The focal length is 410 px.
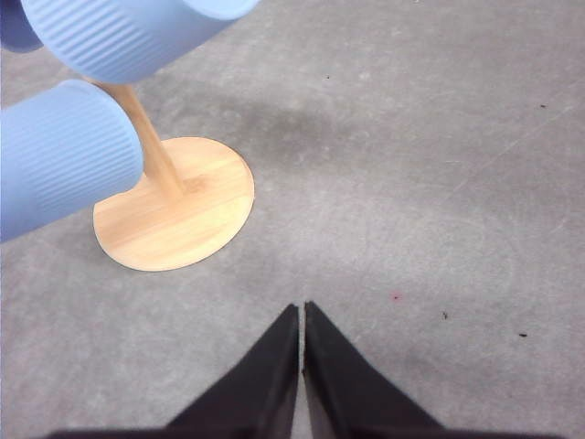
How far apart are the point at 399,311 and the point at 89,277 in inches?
10.25

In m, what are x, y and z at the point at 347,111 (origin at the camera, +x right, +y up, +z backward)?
(0.050, 0.114, -0.441)

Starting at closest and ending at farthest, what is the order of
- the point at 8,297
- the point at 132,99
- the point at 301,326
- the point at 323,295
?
the point at 301,326
the point at 132,99
the point at 323,295
the point at 8,297

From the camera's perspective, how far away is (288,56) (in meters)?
0.506

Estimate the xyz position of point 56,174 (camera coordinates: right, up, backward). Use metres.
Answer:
(-0.127, 0.023, -0.216)

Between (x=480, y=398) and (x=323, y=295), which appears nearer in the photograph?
(x=480, y=398)

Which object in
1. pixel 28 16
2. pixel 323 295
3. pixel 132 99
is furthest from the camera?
pixel 323 295

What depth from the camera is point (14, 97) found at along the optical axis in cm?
51.8

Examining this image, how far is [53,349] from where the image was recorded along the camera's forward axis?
1.059ft

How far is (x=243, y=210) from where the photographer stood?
37.1 centimetres

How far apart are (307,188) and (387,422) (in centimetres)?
32.5

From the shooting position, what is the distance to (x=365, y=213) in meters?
0.365

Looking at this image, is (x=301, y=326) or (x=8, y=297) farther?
(x=8, y=297)

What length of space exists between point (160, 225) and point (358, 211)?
176 mm

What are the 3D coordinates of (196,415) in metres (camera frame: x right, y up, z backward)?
(-0.017, -0.033, -0.070)

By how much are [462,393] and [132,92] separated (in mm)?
304

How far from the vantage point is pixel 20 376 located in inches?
12.34

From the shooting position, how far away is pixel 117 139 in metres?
0.232

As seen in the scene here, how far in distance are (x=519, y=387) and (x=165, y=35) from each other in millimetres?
295

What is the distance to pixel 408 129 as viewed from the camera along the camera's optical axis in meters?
0.417

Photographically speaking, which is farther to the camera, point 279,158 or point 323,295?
point 279,158

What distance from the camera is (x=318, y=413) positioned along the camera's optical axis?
0.091 meters

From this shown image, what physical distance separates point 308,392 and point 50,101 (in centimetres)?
21.2
